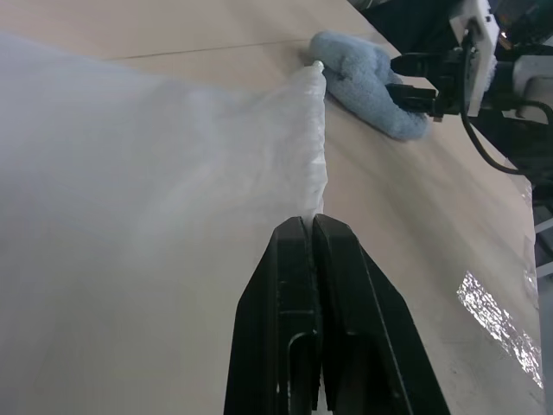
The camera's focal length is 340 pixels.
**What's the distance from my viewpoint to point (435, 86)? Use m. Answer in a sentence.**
In this image, the depth of point (435, 86) is roughly 0.327 m.

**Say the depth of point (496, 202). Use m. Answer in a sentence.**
Point (496, 202) has a depth from the camera of 0.443 m.

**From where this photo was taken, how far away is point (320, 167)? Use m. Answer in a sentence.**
Point (320, 167) lies at roughly 0.111 m from the camera.

